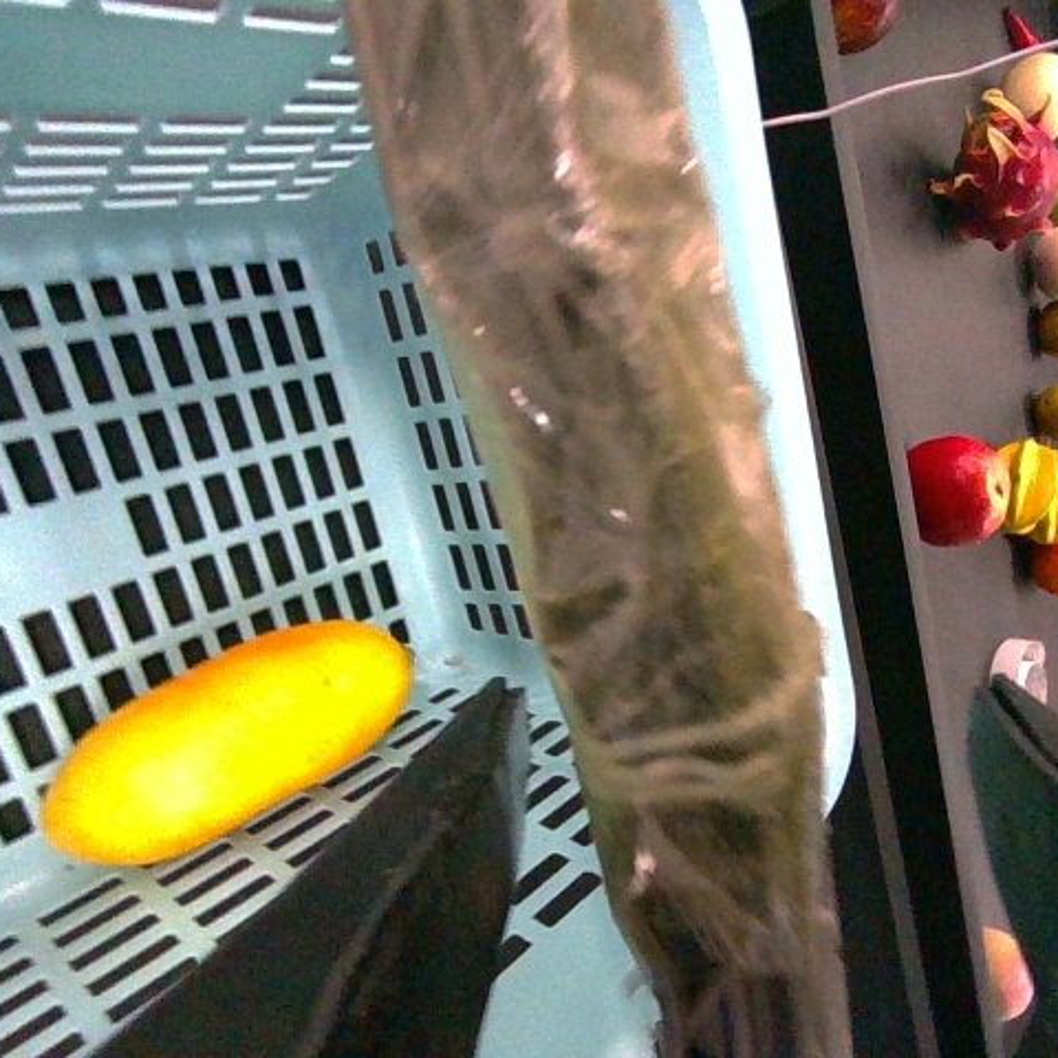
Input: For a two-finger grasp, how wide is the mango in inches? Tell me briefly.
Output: Probably around 2.2 in.
